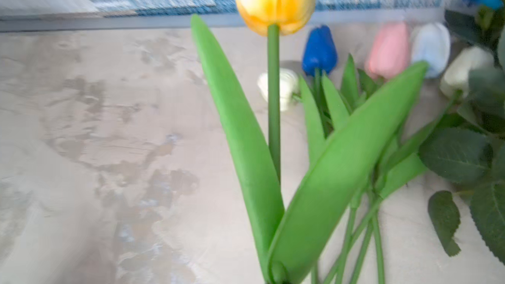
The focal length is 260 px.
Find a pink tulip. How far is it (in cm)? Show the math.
Location: (387, 60)
Endpoints: (373, 43), (409, 57)
Size in the image = √((409 − 373)² + (57 − 43)²) = 39 px
Physical size ≈ 3.1 cm
Depth = focal length × physical size ÷ size in the image = 260 × 3.1 ÷ 39 = 20.7 cm
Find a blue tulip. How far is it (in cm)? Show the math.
Location: (319, 53)
Endpoints: (319, 26), (319, 69)
Size in the image = 69 − 26 = 43 px
Physical size ≈ 3.9 cm
Depth = focal length × physical size ÷ size in the image = 260 × 3.9 ÷ 43 = 23.6 cm
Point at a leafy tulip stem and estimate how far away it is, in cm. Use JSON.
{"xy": [274, 31], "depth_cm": 9.9}
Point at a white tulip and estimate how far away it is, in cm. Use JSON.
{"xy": [473, 58], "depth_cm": 20.9}
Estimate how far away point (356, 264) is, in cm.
20.9
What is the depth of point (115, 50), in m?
0.349
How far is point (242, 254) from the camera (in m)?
0.232
